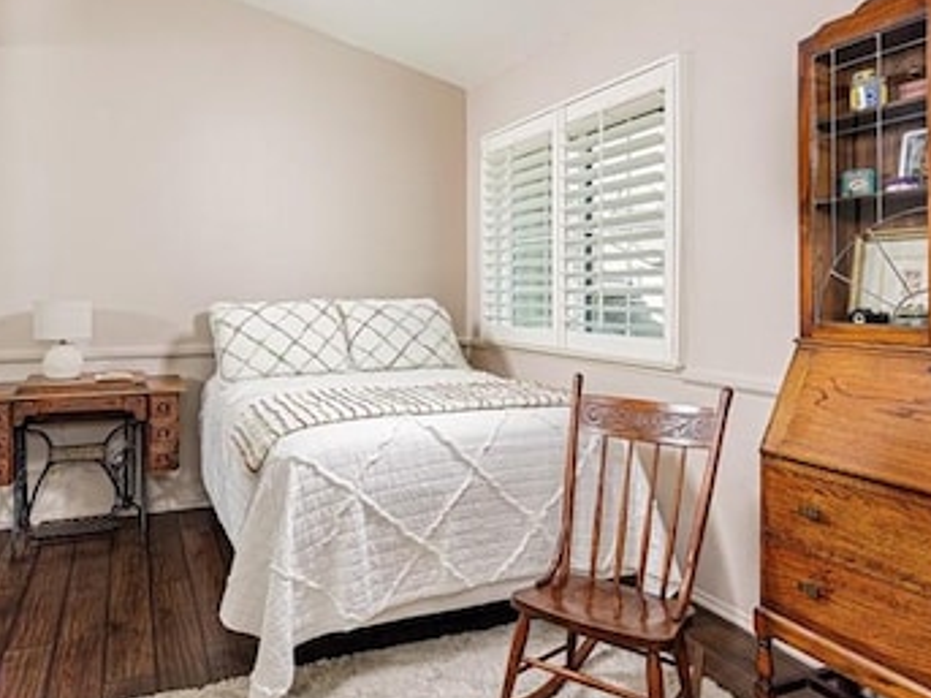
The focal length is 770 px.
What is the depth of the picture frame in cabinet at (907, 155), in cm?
196.9
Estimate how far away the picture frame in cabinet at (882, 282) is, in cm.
200.8
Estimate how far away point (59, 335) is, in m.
3.645
